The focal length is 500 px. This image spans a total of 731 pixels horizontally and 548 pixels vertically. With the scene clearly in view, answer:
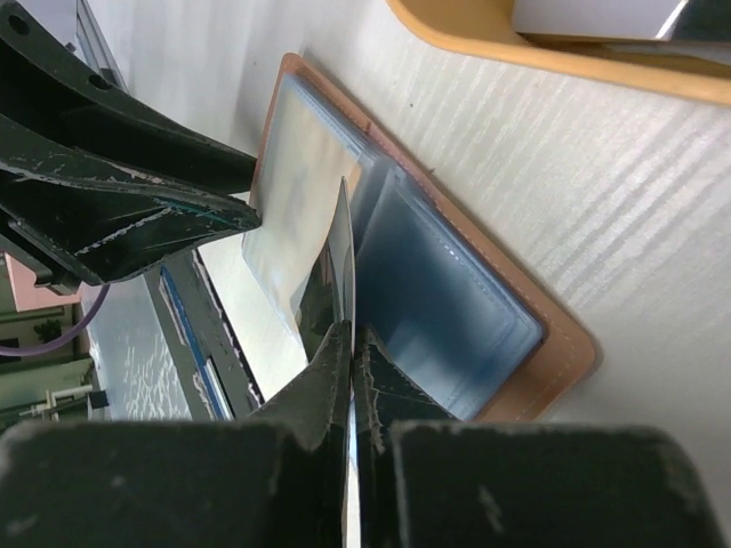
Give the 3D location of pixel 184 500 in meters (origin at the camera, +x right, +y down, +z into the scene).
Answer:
(-0.011, 0.014, 0.031)

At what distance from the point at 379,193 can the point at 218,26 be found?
0.177 m

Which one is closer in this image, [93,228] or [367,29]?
[367,29]

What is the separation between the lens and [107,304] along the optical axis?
65.3 centimetres

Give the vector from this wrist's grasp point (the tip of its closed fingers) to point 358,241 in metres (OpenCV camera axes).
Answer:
(0.001, -0.028, 0.015)

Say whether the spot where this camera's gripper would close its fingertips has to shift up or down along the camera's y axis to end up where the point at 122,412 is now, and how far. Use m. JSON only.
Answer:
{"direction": "down", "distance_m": 0.169}

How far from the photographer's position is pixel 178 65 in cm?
32.8

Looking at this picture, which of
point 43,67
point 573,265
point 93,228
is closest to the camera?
point 573,265

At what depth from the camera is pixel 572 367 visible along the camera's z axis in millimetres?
114

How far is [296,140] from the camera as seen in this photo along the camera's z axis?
0.188 meters

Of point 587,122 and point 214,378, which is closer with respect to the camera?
point 587,122

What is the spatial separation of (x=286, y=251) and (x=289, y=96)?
61mm

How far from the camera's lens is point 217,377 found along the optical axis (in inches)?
12.90

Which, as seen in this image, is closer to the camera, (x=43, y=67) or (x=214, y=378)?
(x=43, y=67)

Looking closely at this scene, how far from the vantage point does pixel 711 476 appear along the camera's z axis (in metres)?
0.095

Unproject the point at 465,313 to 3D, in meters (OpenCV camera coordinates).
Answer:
(0.026, 0.010, 0.132)

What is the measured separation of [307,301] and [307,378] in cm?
8.3

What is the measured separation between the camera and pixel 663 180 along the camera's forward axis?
9.7 centimetres

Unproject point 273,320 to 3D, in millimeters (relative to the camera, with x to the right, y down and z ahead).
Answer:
(-46, 23, 248)

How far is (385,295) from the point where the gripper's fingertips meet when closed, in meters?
0.016

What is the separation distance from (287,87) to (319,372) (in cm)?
12.9

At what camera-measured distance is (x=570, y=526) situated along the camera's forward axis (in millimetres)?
30

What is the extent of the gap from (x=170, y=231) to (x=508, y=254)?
155 mm

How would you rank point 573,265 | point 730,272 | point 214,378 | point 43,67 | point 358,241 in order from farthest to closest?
point 214,378, point 43,67, point 358,241, point 573,265, point 730,272

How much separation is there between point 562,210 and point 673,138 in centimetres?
2.7

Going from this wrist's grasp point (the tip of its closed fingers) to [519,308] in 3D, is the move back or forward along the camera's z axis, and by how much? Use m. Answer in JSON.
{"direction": "back", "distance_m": 0.029}

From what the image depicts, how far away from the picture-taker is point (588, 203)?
0.358ft
